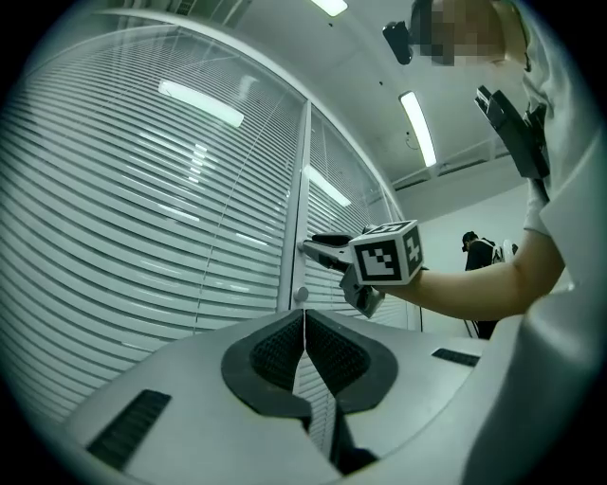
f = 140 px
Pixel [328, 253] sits 233 mm from the camera.
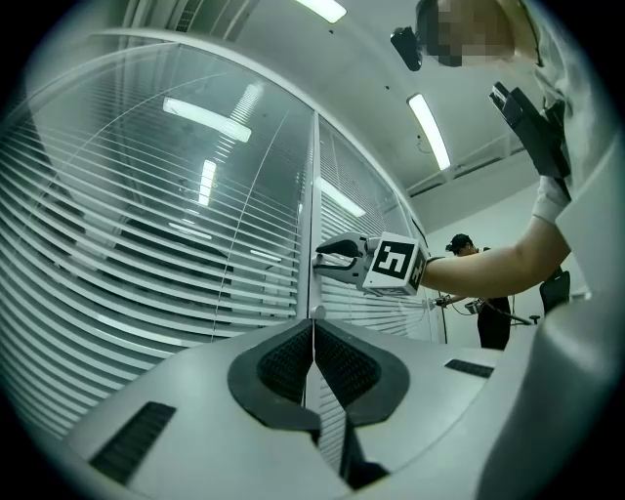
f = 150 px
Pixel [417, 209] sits 2937 mm from the camera.
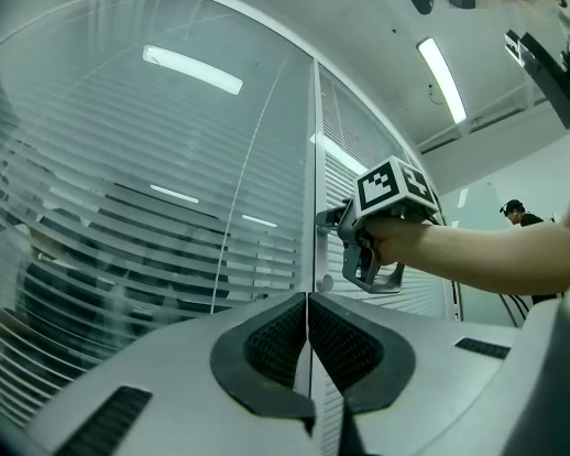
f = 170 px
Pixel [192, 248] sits 237 mm from the camera.
